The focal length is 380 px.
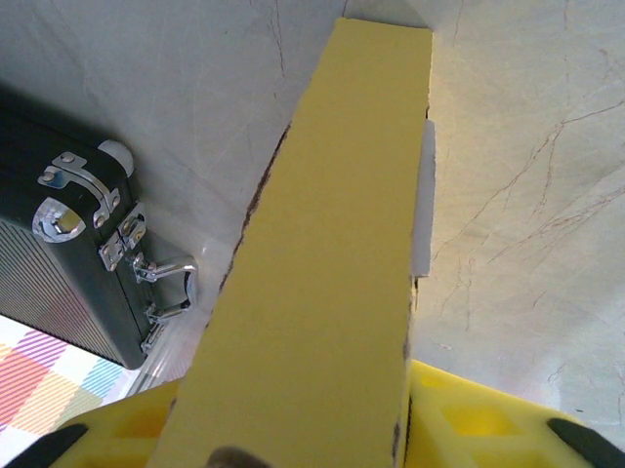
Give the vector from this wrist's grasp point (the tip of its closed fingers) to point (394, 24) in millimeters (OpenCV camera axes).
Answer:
(25, -101, 27)

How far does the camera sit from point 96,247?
20.5cm

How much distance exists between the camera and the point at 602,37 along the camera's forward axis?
10.4 cm

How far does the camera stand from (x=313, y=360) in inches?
2.37

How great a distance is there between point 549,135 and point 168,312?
32.5 centimetres

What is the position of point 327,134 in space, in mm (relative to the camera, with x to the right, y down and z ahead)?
(5, -23, 88)

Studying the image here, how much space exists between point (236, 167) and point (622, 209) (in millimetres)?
166

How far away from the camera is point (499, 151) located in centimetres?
14.1

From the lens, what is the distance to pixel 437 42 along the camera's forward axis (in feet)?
0.39

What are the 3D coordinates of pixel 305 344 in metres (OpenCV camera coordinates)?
(0.000, 0.018, 0.062)

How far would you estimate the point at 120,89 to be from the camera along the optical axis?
0.592ft

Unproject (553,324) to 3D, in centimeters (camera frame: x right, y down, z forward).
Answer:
(13.7, 5.0, 21.2)

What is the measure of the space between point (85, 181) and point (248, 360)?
0.537 ft

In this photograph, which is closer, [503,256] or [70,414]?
[503,256]

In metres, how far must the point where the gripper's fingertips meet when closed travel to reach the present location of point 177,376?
0.72

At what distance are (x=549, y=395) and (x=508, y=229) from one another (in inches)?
7.37

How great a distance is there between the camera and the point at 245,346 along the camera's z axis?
0.06m

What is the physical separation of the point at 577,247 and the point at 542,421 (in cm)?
13.1

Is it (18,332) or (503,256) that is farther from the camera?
(18,332)

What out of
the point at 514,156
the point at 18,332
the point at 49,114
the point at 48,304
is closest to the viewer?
the point at 514,156

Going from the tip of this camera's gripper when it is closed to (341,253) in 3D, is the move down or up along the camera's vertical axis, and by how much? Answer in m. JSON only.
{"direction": "up", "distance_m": 0.032}

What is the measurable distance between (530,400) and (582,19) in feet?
0.95

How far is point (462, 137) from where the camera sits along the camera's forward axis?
14.2 centimetres

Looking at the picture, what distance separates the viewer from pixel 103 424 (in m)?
0.06

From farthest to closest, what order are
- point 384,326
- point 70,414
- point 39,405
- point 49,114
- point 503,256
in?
point 70,414
point 39,405
point 49,114
point 503,256
point 384,326

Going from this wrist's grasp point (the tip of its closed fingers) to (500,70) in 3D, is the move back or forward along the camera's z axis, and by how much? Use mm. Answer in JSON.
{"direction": "forward", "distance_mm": 27}

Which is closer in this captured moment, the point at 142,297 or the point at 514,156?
the point at 514,156
